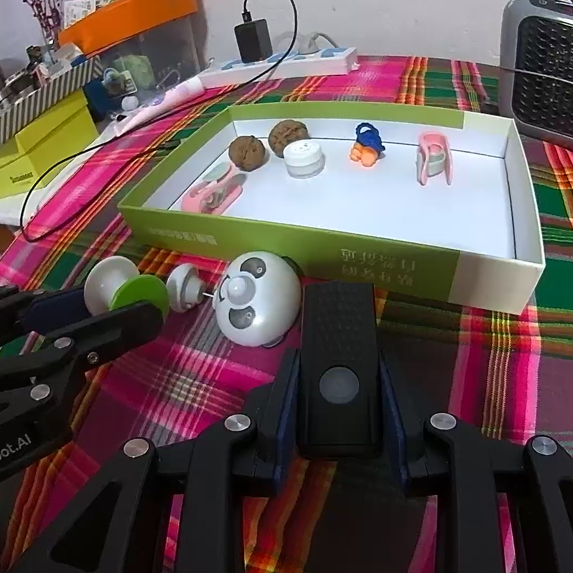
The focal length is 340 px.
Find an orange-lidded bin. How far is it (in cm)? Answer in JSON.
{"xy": [133, 20], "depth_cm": 36.0}
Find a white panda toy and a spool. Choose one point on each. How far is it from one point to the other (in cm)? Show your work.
White panda toy: at (257, 306), depth ≈ 14.3 cm
Spool: at (128, 292), depth ≈ 12.4 cm
Gap across the image ≈ 5.4 cm
Depth gap = 14.3 - 12.4 = 1.9 cm
Total distance = √(gap across the image² + depth gap²) = √(5.4² + 1.9²) = 5.7 cm
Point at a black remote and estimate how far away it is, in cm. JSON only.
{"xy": [338, 361], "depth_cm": 11.0}
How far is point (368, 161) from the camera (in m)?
0.231
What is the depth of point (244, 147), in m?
0.235
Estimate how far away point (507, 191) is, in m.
0.202
